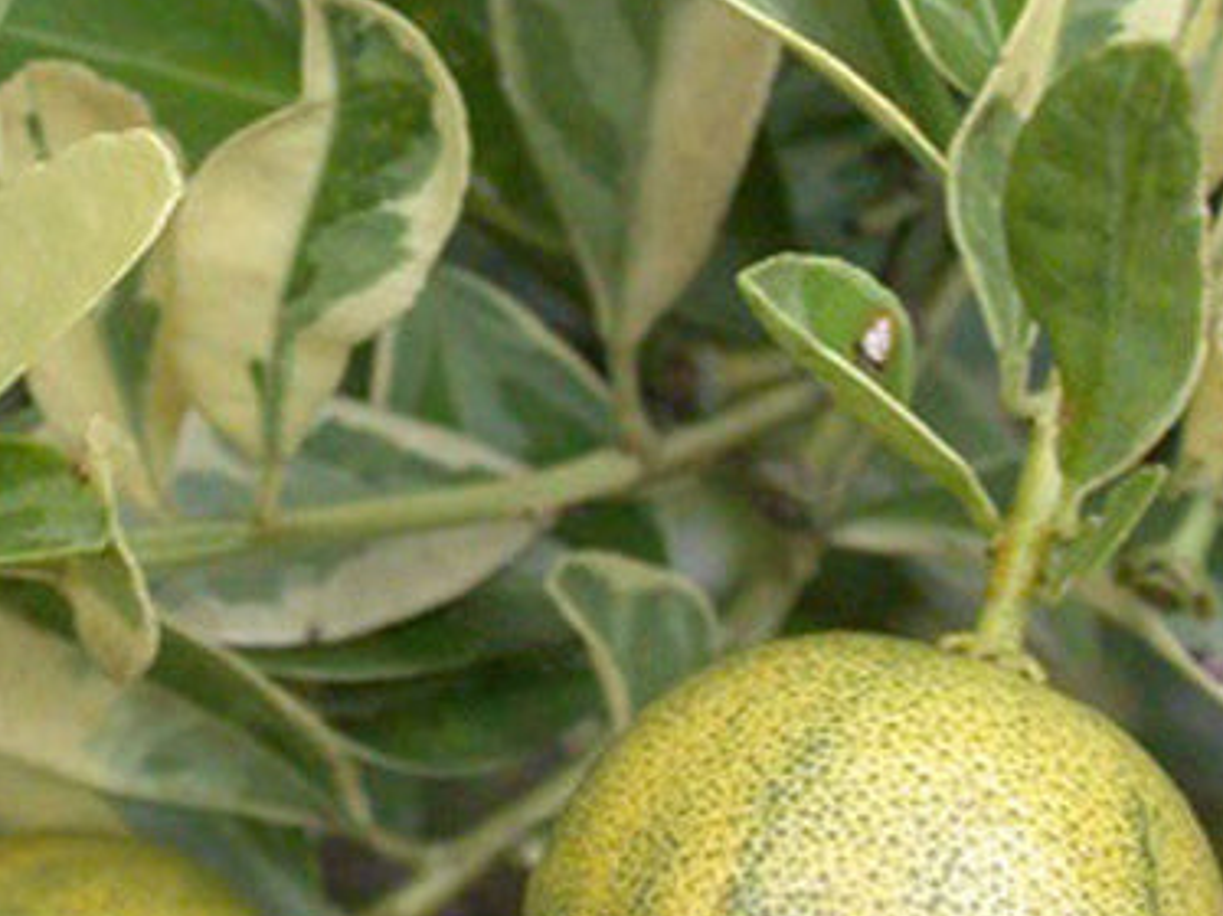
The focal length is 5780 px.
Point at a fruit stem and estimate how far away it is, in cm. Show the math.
Location: (475, 492)
Endpoints: (142, 557), (815, 400)
Size in pixels = √((815 - 142)² + (557 - 400)²) = 691 px
True size ≈ 4.7 cm
Depth = focal length × true size / size in pixels = 5780 × 4.7 / 691 = 39.3 cm
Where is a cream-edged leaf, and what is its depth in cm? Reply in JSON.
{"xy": [73, 701], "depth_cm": 38.5}
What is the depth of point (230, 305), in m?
0.375
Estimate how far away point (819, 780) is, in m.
0.322
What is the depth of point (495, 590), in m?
0.407
